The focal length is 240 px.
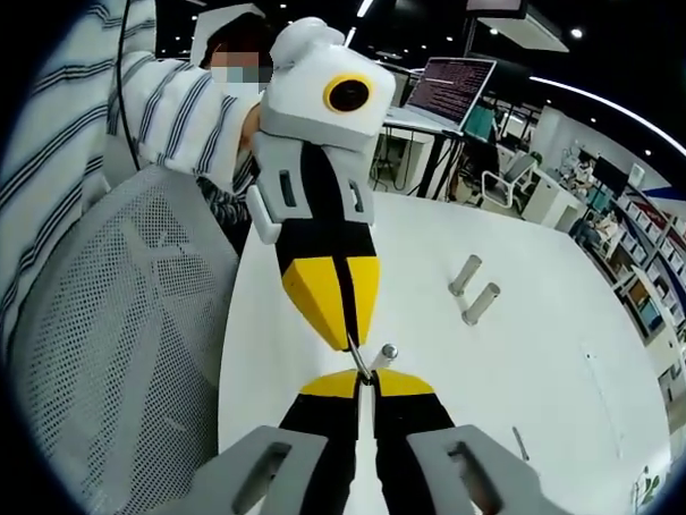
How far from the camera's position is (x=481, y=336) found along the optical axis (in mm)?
269

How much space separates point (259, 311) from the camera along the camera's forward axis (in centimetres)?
25.3

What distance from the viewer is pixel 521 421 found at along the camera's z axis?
17.4 centimetres

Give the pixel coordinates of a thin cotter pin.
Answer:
(358, 359)

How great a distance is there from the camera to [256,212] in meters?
0.116

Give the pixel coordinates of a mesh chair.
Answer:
[123,361]

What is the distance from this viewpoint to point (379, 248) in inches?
14.63

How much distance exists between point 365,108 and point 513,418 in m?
0.335

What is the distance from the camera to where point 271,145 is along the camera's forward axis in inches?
5.00

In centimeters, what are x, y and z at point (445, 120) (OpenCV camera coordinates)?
(26.9, -37.1, 53.0)

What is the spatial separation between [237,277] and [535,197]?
349.9 centimetres

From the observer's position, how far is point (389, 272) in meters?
0.335

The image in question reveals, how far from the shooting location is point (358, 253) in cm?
13.2

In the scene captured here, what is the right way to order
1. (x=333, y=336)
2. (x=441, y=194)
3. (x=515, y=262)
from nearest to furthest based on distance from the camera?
1. (x=333, y=336)
2. (x=515, y=262)
3. (x=441, y=194)

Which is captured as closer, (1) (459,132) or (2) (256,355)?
(2) (256,355)

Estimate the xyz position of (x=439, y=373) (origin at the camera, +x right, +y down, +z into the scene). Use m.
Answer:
(0.104, 0.127, 0.225)

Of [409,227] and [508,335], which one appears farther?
[409,227]

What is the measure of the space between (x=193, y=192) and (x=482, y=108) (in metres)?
1.851

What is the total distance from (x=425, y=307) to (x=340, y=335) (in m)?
0.217
